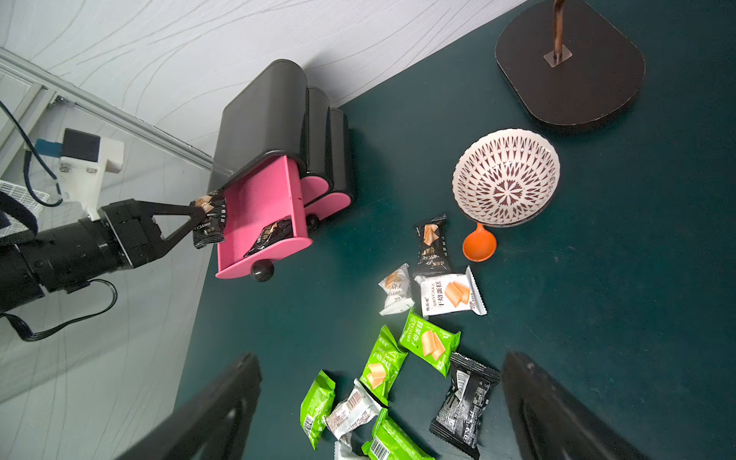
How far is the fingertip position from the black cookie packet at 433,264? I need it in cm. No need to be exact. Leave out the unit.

28

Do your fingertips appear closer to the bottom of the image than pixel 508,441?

Nope

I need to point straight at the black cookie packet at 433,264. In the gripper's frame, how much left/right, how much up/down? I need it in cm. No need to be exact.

right: 8 and down: 12

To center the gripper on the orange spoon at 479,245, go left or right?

right

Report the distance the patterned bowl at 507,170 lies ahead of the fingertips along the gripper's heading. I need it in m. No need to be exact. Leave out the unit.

0.27

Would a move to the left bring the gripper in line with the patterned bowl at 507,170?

Nope

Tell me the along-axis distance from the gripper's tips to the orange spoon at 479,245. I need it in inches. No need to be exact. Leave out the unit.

9

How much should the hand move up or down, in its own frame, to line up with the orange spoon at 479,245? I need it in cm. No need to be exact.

down: 9

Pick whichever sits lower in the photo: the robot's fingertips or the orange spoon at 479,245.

The robot's fingertips

